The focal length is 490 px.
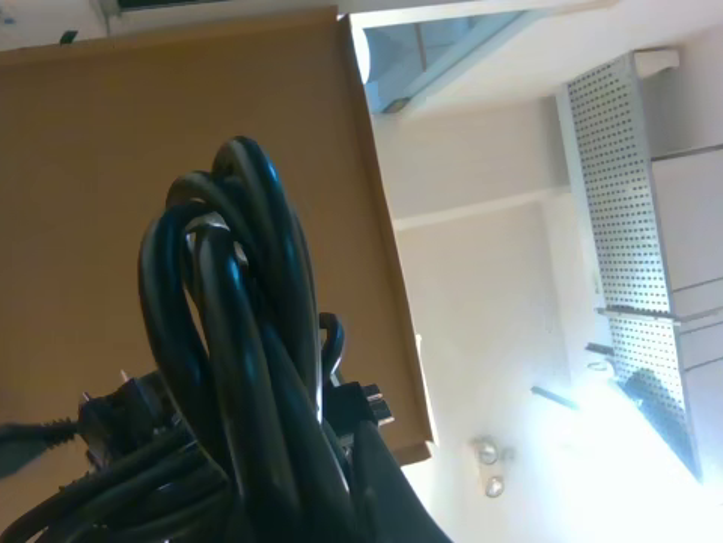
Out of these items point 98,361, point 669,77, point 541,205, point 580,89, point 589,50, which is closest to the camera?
point 98,361

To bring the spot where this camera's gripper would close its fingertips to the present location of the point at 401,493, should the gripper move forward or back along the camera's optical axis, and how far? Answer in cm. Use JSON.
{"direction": "back", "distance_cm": 2.9}

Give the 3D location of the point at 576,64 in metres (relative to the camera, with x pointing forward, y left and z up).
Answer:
(1.726, -0.736, 0.715)

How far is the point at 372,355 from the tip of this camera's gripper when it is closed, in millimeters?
865

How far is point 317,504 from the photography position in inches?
2.62

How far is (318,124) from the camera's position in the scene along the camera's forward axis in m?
0.922

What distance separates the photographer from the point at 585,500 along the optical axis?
2.526 metres

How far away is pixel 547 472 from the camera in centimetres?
250.1

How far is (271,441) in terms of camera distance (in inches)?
2.72

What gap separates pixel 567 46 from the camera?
1496 mm

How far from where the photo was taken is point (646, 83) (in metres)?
1.729

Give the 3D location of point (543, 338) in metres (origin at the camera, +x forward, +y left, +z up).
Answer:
(2.451, -0.883, -0.328)

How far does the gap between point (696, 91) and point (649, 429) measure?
4.363 feet

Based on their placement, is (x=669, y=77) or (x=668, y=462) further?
(x=668, y=462)

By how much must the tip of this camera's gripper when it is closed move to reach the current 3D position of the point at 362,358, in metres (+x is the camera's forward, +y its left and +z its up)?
(0.849, -0.006, -0.133)

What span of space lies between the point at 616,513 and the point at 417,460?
2.029 m

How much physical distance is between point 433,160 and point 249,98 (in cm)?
142.8

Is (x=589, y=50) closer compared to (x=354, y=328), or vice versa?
(x=354, y=328)

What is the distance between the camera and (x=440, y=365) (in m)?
2.339

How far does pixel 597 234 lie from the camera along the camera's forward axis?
6.903 feet

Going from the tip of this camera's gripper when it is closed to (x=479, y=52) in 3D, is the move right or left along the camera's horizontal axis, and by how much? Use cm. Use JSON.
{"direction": "right", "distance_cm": 35.9}

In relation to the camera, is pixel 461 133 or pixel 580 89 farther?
pixel 461 133

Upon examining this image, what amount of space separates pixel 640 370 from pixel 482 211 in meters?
0.935

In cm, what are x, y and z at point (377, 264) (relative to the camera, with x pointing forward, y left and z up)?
(95.2, -2.8, 1.3)

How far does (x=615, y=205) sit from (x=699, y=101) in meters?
0.431

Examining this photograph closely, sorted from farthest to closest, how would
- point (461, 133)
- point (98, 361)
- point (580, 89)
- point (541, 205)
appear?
point (541, 205) → point (461, 133) → point (580, 89) → point (98, 361)

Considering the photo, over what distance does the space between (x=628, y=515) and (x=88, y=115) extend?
2.728m
